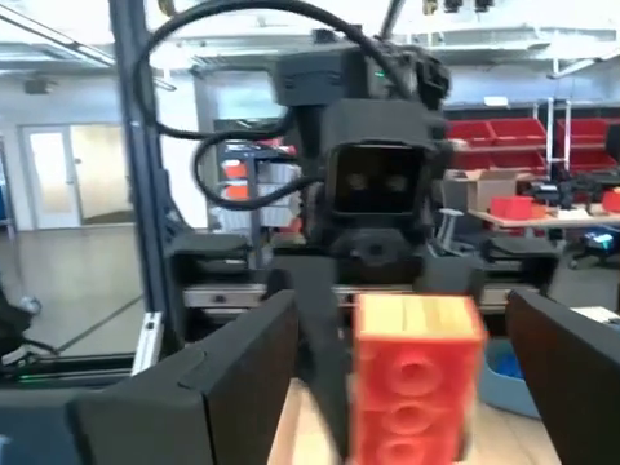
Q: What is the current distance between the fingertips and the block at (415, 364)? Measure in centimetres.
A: roughly 1.5 centimetres
